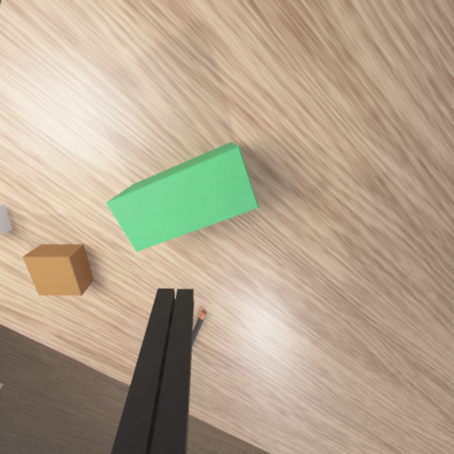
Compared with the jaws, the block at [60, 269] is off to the left.
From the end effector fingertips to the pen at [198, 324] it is 10.9 inches.
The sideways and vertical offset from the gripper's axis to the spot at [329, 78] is 5.3 inches to the right and 4.3 inches up.
